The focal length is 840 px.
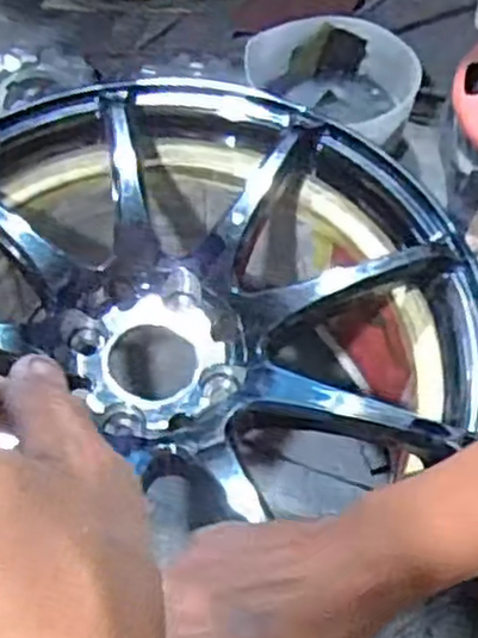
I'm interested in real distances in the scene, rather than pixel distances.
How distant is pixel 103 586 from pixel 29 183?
0.537 m

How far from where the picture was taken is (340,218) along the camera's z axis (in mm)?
633

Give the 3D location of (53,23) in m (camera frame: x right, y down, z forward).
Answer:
(-0.207, -0.327, 0.944)

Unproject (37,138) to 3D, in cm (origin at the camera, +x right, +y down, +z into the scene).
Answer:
(-15.1, -13.4, 62.8)

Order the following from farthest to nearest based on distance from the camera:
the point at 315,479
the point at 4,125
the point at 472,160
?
the point at 472,160
the point at 315,479
the point at 4,125

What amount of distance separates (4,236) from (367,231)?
0.259 meters

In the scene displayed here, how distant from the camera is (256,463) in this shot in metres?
0.706

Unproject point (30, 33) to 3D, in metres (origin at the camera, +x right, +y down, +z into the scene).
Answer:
(-0.231, -0.313, 0.934)

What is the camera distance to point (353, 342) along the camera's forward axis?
72.6 centimetres

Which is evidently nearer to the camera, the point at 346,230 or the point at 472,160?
the point at 346,230

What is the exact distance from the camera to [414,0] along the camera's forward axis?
980 millimetres

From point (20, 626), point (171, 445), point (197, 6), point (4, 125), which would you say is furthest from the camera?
point (197, 6)

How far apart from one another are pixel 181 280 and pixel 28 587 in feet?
1.528

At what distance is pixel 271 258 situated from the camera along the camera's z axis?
2.484 feet

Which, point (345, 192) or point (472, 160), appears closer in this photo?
point (345, 192)

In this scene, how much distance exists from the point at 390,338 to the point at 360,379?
0.374 feet

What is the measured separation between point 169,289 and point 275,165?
120mm

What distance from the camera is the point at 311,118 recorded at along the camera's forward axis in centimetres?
62.2

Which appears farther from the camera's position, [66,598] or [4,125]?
[4,125]

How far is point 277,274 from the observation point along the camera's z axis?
30.14 inches

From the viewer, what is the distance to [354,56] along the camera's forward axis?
35.08 inches

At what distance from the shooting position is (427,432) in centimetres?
49.6

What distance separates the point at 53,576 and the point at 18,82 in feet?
2.722
